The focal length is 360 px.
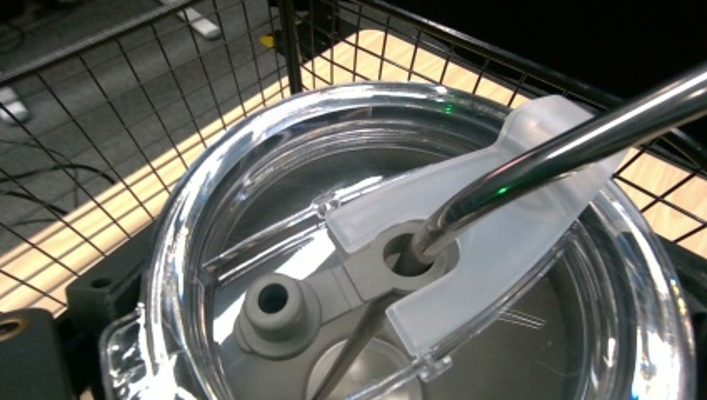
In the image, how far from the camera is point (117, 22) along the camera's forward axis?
1560 mm

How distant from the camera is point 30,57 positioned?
4.606 ft

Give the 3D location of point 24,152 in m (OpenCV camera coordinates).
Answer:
(-1.041, -0.152, 1.134)

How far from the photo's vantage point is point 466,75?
15.05 inches

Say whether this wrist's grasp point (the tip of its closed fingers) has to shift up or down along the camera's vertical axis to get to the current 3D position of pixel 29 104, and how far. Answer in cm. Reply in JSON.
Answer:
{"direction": "up", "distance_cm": 34.5}

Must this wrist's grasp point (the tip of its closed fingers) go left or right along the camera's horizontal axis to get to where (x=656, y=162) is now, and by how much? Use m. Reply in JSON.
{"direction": "right", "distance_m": 0.254}

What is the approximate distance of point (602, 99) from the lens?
0.115 meters

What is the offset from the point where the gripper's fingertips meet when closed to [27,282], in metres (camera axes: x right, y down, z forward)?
(-0.216, 0.044, 0.114)

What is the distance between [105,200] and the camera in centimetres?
27.6

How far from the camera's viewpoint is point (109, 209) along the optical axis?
10.77 inches

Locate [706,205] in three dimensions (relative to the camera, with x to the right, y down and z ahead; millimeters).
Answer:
(281, 4, 287)

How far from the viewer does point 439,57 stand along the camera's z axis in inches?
15.96

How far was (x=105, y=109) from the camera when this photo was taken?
126.0 centimetres

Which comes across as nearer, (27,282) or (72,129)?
(27,282)

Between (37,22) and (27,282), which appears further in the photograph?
(37,22)

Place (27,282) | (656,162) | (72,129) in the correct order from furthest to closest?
(72,129) → (656,162) → (27,282)

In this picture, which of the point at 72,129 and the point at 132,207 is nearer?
the point at 132,207

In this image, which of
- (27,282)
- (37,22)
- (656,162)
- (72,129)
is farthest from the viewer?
(37,22)

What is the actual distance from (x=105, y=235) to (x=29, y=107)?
55.30 inches

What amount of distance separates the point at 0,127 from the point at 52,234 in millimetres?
1352

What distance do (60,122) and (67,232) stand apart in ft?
4.141

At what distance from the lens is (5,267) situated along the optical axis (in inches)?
9.63

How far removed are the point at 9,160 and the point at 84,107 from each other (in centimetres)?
27.8

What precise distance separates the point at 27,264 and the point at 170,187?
10.4 cm

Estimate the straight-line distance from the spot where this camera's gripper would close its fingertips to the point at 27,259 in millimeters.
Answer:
275

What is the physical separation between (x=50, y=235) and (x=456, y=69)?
39.1cm

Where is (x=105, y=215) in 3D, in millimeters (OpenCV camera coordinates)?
(-186, 11, 270)
